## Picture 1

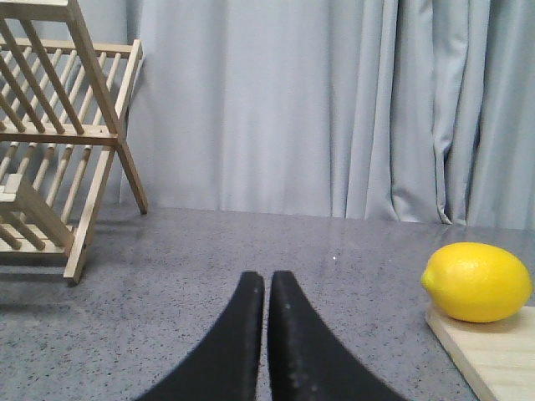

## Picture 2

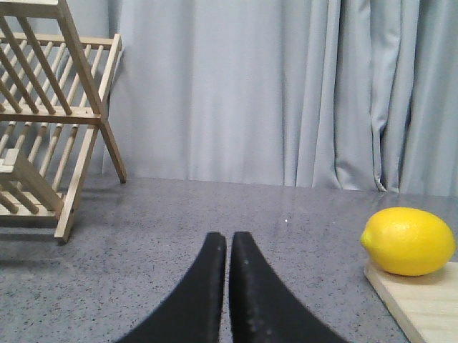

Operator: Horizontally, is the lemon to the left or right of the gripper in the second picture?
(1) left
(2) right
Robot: 2
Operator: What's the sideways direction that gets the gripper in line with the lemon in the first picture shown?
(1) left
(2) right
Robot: 2
